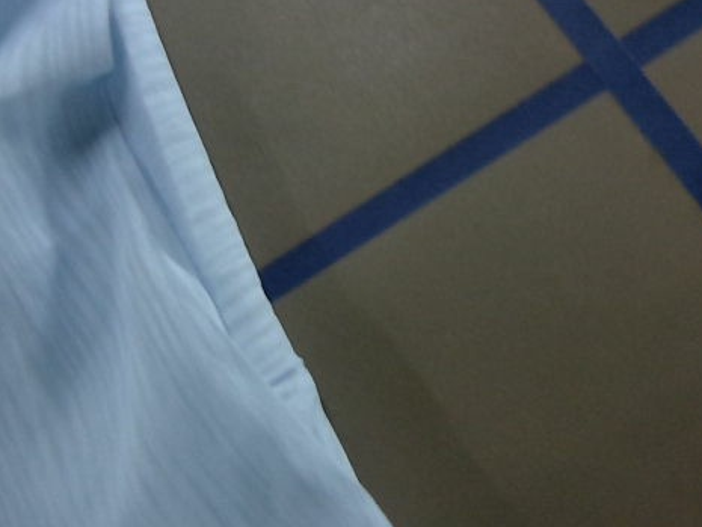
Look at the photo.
Would you say the spot at x=184, y=120 sits under 9.1 centimetres away from the camera?
A) Yes
B) No
-> B
Can you tell how far the spot at x=228, y=91 is from the camera?
A) 20.0 centimetres
B) 38.9 centimetres
C) 10.3 centimetres
D) 5.3 centimetres
-> A
I'd like the distance from the camera to the spot at x=527, y=360.
A) 72.3 centimetres
B) 18.1 centimetres
C) 9.1 centimetres
D) 36.2 centimetres
-> B
How far does the camera sit from the spot at x=666, y=375?
A) 36.2 centimetres
B) 74.2 centimetres
C) 17.7 centimetres
-> C
What is the distance between the spot at x=467, y=29 and the spot at x=666, y=375, measured point to point?
A) 10.4 centimetres
B) 20.7 centimetres
C) 5.3 centimetres
-> A
From the camera, how far is the spot at x=467, y=29?
A) 12.4 centimetres
B) 47.6 centimetres
C) 30.4 centimetres
D) 19.4 centimetres
-> D
